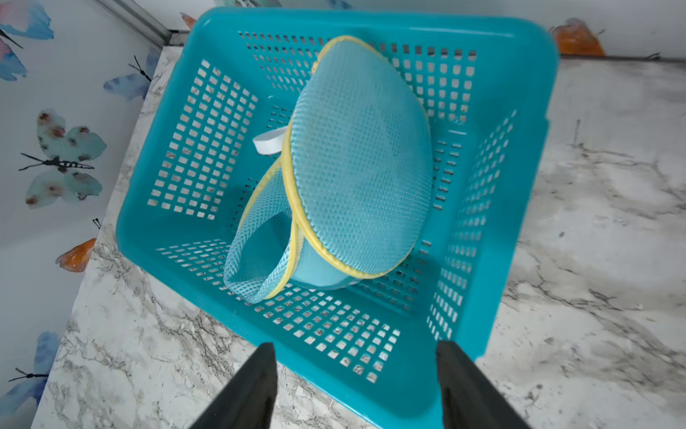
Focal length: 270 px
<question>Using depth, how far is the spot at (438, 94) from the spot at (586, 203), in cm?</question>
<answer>roughly 15.9 cm</answer>
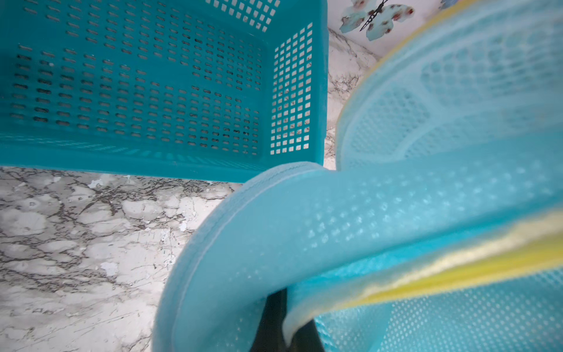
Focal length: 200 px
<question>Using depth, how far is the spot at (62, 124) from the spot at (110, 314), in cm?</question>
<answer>roughly 20.0 cm</answer>
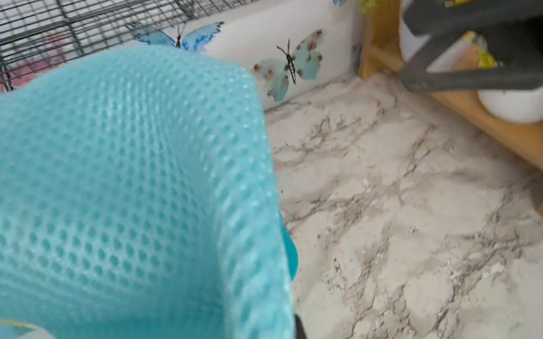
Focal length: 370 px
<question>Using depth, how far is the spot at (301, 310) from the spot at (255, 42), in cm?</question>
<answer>roughly 37.8 cm</answer>
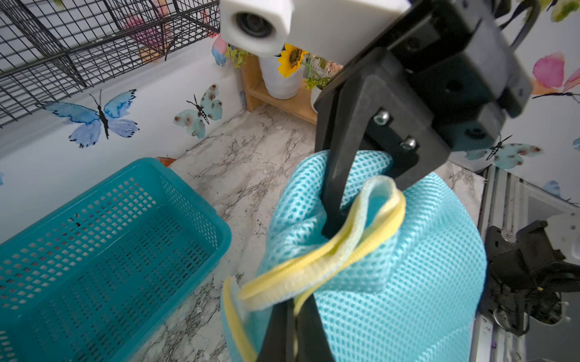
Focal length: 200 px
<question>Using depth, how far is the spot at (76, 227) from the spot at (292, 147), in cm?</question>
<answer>roughly 47.2 cm</answer>
